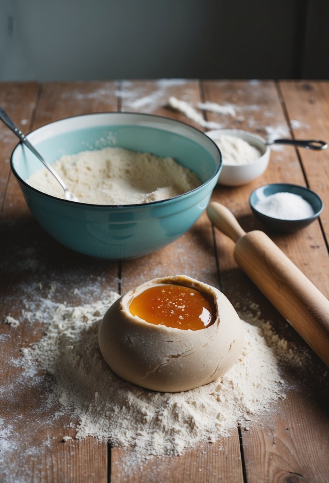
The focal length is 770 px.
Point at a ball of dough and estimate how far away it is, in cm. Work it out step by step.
Location: (170, 344)
Endpoints: (100, 344), (241, 342)
Span in pixels = sqrt((241 - 100)**2 + (344 - 342)**2) = 141 px
Physical span ~ 14.1 cm
Depth = focal length * physical span / span in pixels = 770 * 14.1 / 141 = 77.0 cm
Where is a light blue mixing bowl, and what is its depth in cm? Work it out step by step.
Location: (125, 218)
Endpoints: (21, 188), (218, 176)
Span in pixels = sqrt((218 - 21)**2 + (188 - 176)**2) = 197 px
Physical span ~ 23.7 cm
Depth = focal length * physical span / span in pixels = 770 * 23.7 / 197 = 92.6 cm
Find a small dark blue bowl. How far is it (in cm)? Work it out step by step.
Location: (285, 223)
Endpoints: (249, 202), (322, 209)
Span in pixels = sqrt((322 - 249)**2 + (209 - 202)**2) = 73 px
Physical span ~ 9.8 cm
Depth = focal length * physical span / span in pixels = 770 * 9.8 / 73 = 103.4 cm
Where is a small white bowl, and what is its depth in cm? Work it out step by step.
Location: (247, 168)
Endpoints: (239, 129), (244, 184)
Span in pixels = sqrt((244 - 239)**2 + (184 - 129)**2) = 55 px
Physical span ~ 7.7 cm
Depth = focal length * physical span / span in pixels = 770 * 7.7 / 55 = 107.8 cm
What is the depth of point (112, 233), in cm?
88.4
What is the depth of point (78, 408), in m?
0.772
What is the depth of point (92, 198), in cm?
96.7
